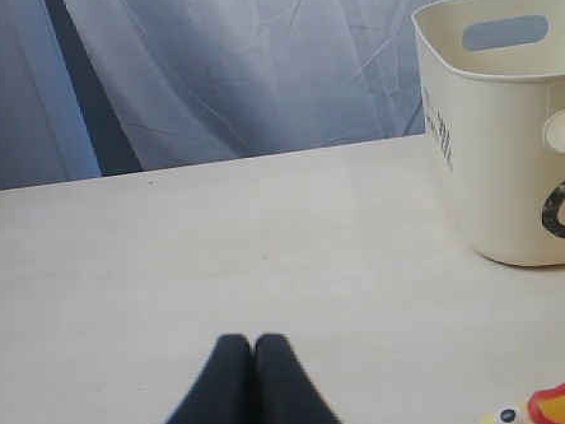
- How far off is point [224, 27] from point [482, 61]?
A) 215 mm
B) 358 mm
C) 597 mm
D) 129 mm
- B
- So how far away from us is point [482, 61] in this picture?
A) 613 mm
B) 217 mm
C) 129 mm
D) 365 mm
- A
- What's the distance from my viewpoint to point [224, 27]?
A) 828 mm
B) 3305 mm
C) 1655 mm
D) 415 mm
- A
- From this vantage point, how far off is point [368, 274]?
A) 477 mm
B) 329 mm
C) 227 mm
D) 157 mm
- A
- How far into the scene is point [219, 273], counting from the camera?
A) 291 mm
B) 506 mm
- B
- Find the real distance, not the image one, between point [166, 74] and point [159, 348].
A) 149 mm
B) 291 mm
C) 76 mm
D) 567 mm
- D
